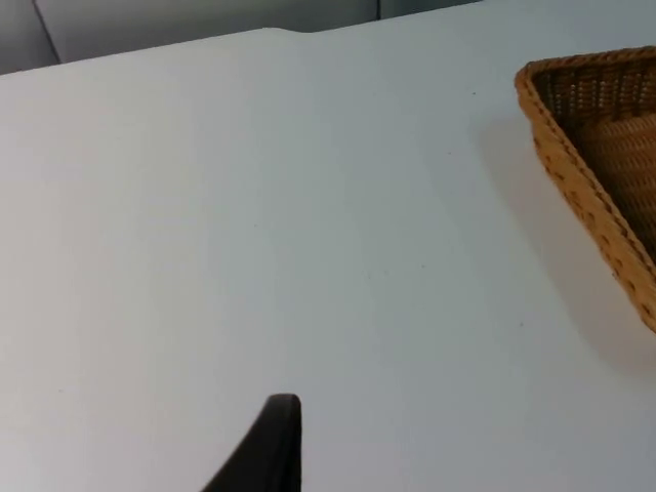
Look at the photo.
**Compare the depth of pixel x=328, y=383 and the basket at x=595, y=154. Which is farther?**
Out of pixel x=328, y=383 and the basket at x=595, y=154, the one further from the camera is the basket at x=595, y=154.

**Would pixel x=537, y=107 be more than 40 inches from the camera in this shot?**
no

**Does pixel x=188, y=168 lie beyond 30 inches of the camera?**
no

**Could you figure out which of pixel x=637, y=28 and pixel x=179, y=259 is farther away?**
Comparing pixel x=179, y=259 and pixel x=637, y=28, the more distant object is pixel x=637, y=28.

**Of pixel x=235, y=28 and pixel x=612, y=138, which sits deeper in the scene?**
Comparing pixel x=612, y=138 and pixel x=235, y=28, the more distant object is pixel x=235, y=28.

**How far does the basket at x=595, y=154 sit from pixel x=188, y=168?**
Pixel x=188, y=168 and the basket at x=595, y=154 are 14.8 inches apart.

